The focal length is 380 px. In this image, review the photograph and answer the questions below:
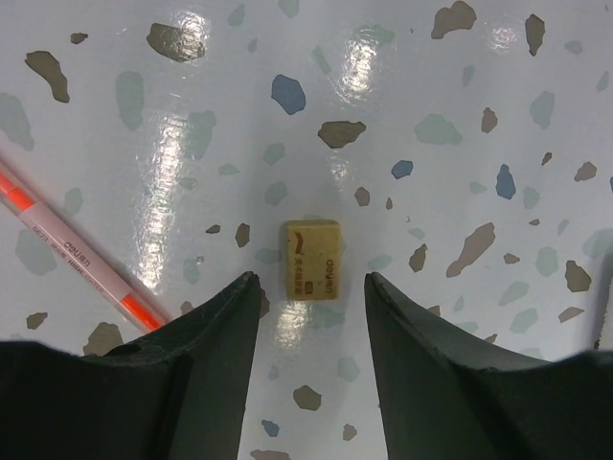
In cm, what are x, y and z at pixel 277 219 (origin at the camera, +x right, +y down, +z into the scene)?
(-1.6, -0.7, 16.1)

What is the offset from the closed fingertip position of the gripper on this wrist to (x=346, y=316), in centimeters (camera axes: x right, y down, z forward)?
(1.6, 2.0, 2.7)

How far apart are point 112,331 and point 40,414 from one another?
144 millimetres

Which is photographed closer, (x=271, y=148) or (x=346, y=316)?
(x=271, y=148)

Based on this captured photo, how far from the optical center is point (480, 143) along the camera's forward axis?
16.3cm

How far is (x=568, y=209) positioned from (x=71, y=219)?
22.0cm

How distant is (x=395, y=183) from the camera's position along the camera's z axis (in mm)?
163

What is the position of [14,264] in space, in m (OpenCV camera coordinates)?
(-0.123, 0.012, 0.153)

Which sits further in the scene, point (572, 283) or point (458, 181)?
point (572, 283)

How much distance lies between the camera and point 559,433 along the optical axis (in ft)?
0.122

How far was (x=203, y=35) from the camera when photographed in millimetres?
140

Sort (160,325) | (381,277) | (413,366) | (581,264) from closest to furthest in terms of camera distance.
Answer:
(413,366) → (381,277) → (160,325) → (581,264)

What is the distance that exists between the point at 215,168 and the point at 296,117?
0.038 meters

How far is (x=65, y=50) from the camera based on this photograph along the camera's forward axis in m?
0.136

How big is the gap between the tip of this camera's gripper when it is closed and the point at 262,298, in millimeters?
31

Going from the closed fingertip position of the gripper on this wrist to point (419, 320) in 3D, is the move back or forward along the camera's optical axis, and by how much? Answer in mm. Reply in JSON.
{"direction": "back", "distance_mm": 55}

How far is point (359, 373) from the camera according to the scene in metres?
0.185

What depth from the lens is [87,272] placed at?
14.8cm

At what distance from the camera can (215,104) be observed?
0.147 meters

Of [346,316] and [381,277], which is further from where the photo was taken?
[346,316]

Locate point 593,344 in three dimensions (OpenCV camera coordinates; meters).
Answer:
(0.148, 0.058, 0.197)

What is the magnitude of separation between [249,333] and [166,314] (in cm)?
5.8

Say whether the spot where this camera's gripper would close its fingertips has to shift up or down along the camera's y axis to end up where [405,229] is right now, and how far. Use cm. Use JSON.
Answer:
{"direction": "up", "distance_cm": 2.1}

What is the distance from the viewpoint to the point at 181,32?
13.9 cm

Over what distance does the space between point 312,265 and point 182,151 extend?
0.227 ft

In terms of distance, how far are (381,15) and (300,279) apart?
0.358ft

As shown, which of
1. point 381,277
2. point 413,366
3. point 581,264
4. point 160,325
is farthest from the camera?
point 581,264
